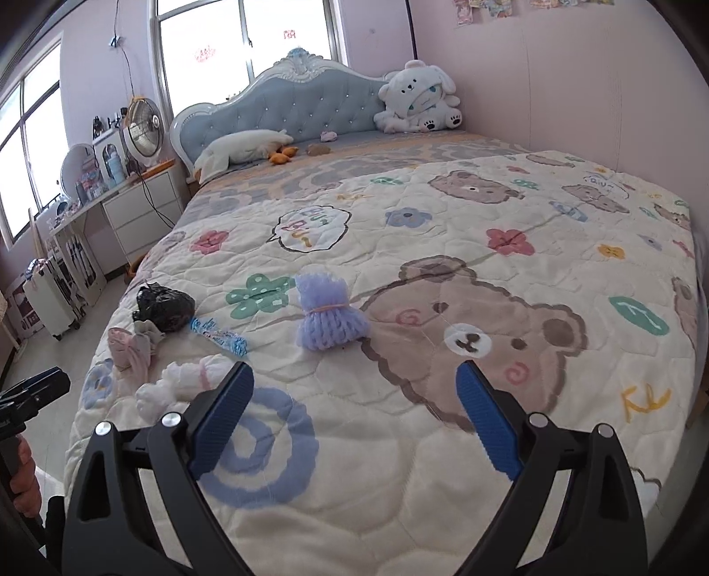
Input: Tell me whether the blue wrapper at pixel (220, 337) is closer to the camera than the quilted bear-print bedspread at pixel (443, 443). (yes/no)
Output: No
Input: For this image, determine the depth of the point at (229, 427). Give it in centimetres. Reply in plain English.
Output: From the viewpoint of this photo, the point at (229, 427) is 8 centimetres away.
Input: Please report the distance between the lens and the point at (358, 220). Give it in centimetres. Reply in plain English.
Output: From the lens, the point at (358, 220) is about 47 centimetres away.
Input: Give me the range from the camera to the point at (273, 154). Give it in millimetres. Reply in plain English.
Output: Looking through the camera, the point at (273, 154) is about 1430 millimetres away.
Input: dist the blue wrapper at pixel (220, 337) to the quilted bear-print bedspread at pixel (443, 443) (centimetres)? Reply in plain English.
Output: Between the blue wrapper at pixel (220, 337) and the quilted bear-print bedspread at pixel (443, 443), the distance is 24 centimetres.
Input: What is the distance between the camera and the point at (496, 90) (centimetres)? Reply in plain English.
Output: The camera sees the point at (496, 90) at a depth of 124 centimetres.
